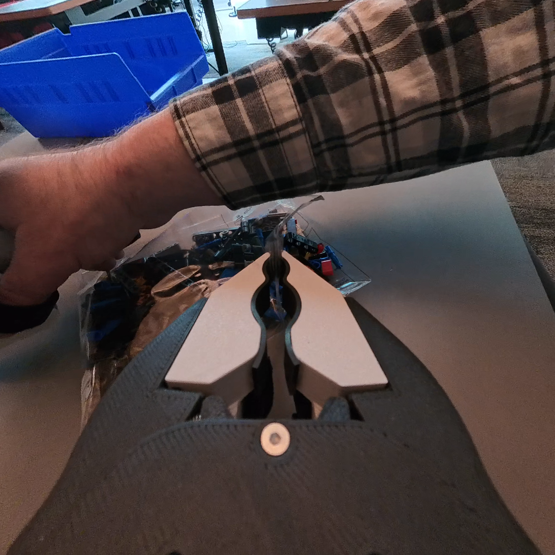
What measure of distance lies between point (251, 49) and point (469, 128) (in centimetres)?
408.1

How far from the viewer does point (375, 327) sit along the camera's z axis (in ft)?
0.266

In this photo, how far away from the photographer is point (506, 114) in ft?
0.413

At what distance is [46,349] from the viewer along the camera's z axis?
18.9cm

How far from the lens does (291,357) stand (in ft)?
0.234

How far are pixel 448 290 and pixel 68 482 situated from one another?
8.77 inches

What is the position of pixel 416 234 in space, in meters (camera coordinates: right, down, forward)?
(0.128, -0.040, 0.214)

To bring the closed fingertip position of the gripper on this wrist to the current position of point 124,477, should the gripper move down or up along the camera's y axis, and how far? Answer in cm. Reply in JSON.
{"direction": "down", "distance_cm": 5.3}

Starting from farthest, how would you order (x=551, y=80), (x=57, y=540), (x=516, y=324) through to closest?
(x=516, y=324)
(x=551, y=80)
(x=57, y=540)

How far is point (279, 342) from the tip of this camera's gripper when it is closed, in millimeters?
67

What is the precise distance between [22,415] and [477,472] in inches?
10.01

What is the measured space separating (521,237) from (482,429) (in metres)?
0.167

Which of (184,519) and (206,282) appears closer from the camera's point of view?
(184,519)

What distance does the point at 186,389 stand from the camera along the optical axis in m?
0.063

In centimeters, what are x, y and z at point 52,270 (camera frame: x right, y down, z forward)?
(-13.8, -0.4, 14.2)

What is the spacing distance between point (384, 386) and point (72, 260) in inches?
7.19

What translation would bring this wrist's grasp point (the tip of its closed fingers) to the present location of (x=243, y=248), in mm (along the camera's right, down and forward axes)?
(-28, -8, 41)

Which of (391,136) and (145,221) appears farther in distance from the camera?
(145,221)

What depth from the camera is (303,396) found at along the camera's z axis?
0.151 meters

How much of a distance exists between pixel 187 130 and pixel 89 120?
1.273 feet

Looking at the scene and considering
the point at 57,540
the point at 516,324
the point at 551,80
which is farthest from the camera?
the point at 516,324

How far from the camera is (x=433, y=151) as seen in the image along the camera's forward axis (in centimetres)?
14.0

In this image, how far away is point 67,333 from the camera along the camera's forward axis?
19.5cm

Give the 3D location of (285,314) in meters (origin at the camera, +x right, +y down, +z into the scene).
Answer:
(0.006, 0.029, 0.179)

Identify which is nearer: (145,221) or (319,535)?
(319,535)

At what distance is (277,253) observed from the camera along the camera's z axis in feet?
0.413

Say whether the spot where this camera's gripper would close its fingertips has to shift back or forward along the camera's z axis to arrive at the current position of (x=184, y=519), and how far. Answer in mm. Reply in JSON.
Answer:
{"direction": "back", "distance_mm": 112}
